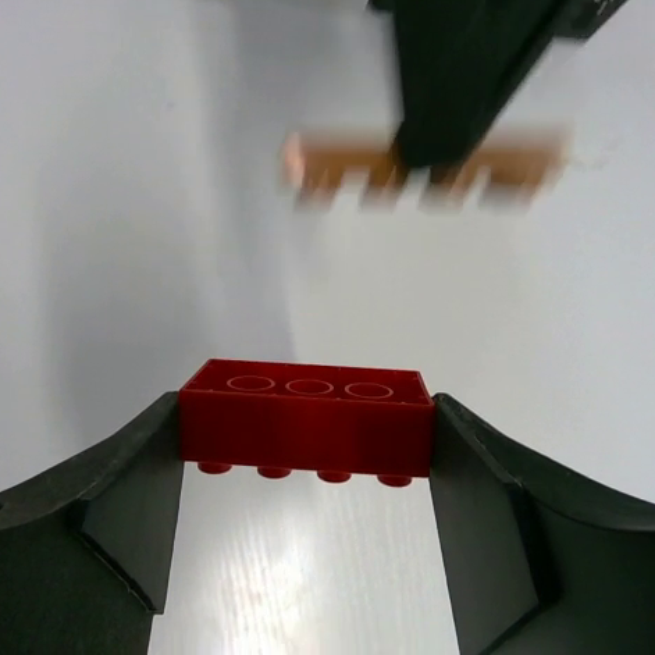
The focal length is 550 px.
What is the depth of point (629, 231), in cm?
38.1
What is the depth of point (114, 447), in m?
0.105
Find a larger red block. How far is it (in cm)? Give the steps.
Position in the image: (324, 419)
Endpoints: (180, 411), (431, 426)
Apparent size = sqrt((431 - 180)**2 + (426 - 411)**2) = 251 px
Actual size ~ 6.1 cm
Distance = focal length * actual size / apparent size = 550 * 6.1 / 251 = 13.4 cm
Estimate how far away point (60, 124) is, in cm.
31.3
